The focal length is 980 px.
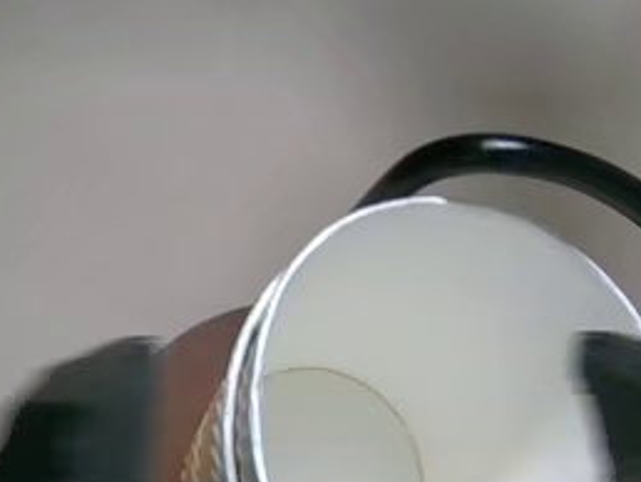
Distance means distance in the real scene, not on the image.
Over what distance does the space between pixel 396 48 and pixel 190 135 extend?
0.228ft

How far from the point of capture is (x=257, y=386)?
15.4cm

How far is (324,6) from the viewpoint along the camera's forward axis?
0.29 meters

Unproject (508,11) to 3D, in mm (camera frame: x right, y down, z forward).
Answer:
(58, -71, 307)

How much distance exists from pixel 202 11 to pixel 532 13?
0.345 feet

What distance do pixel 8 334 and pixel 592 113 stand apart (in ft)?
0.60

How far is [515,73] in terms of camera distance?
0.986ft

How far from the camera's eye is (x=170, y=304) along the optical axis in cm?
24.5

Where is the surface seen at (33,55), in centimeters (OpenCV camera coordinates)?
(-7.6, -4.9, 25.8)

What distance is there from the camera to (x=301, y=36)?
11.11 inches

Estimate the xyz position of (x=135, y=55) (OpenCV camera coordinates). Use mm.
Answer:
(-50, -50, 266)

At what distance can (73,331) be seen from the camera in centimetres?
23.6

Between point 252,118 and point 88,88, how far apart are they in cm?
4.5

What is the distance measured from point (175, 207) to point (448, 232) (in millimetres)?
107

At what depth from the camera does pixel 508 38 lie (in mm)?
304

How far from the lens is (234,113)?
0.27 metres

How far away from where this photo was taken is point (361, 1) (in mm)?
292

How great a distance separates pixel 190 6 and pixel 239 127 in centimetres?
3.9
